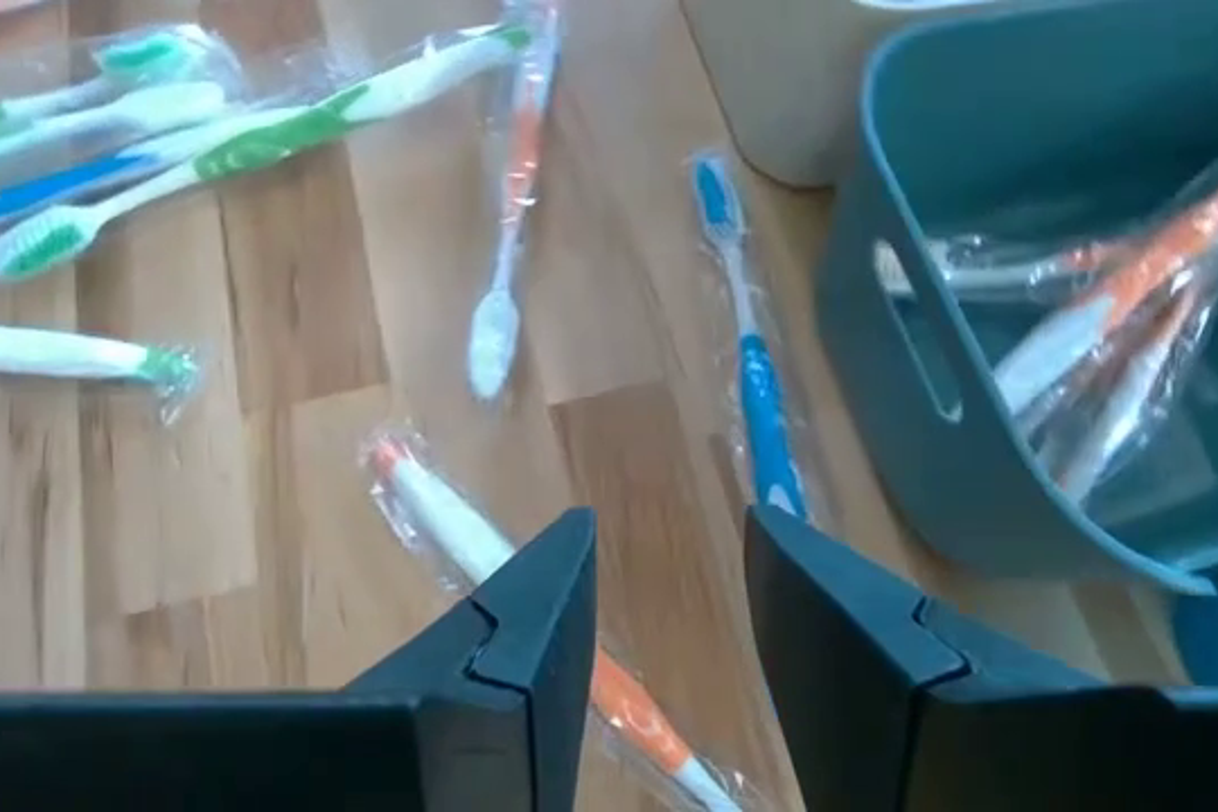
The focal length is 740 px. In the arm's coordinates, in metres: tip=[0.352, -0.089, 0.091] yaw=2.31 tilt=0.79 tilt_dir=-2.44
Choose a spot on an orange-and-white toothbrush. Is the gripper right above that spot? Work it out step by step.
Orange-and-white toothbrush: pixel (637, 713)
Going straight down, the gripper lands at: (636, 628)
Gap right in the image ≈ 0.000 m
Gap up in the image ≈ -0.021 m
Image right, in the arm's axes = (cos(yaw), sin(yaw)) = (cos(2.31), sin(2.31)) = (-0.674, 0.739)
Image up, in the arm's axes = (-sin(yaw), cos(yaw)) = (-0.739, -0.674)
Move = gap right * image right + gap up * image up = 0.000 * (-0.674, 0.739) + (-0.021) * (-0.739, -0.674) = (0.016, 0.014) m
Goal = tip + move = (0.352, -0.089) + (0.016, 0.014) = (0.368, -0.075) m
Length of the move = sqrt(0.016^2 + 0.014^2) = 0.021 m
Lined up (within 0.02 m)? 0.021 >= 0.02, so no
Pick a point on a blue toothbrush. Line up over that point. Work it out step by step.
Blue toothbrush: pixel (752, 371)
Going straight down, the gripper lands at: (636, 628)
Gap right in the image ≈ 0.035 m
Gap up in the image ≈ 0.076 m
Image right, in the arm's axes = (cos(yaw), sin(yaw)) = (cos(2.31), sin(2.31)) = (-0.674, 0.739)
Image up, in the arm's axes = (-sin(yaw), cos(yaw)) = (-0.739, -0.674)
Move = gap right * image right + gap up * image up = 0.035 * (-0.674, 0.739) + 0.076 * (-0.739, -0.674) = (-0.080, -0.025) m
Goal = tip + move = (0.352, -0.089) + (-0.080, -0.025) = (0.272, -0.114) m
Length of the move = sqrt((-0.080)^2 + (-0.025)^2) = 0.084 m
Lined up before moving (within 0.02 m)? 0.084 >= 0.02, so no
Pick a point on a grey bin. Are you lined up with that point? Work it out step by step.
Grey bin: pixel (1049, 294)
Going straight down, the gripper lands at: (636, 628)
Gap right in the image ≈ 0.126 m
Gap up in the image ≈ 0.097 m
Image right, in the arm's axes = (cos(yaw), sin(yaw)) = (cos(2.31), sin(2.31)) = (-0.674, 0.739)
Image up, in the arm's axes = (-sin(yaw), cos(yaw)) = (-0.739, -0.674)
Move = gap right * image right + gap up * image up = 0.126 * (-0.674, 0.739) + 0.097 * (-0.739, -0.674) = (-0.157, 0.028) m
Goal = tip + move = (0.352, -0.089) + (-0.157, 0.028) = (0.195, -0.061) m
Length of the move = sqrt((-0.157)^2 + 0.028^2) = 0.159 m
Lined up (within 0.02 m)? 0.159 >= 0.02, so no
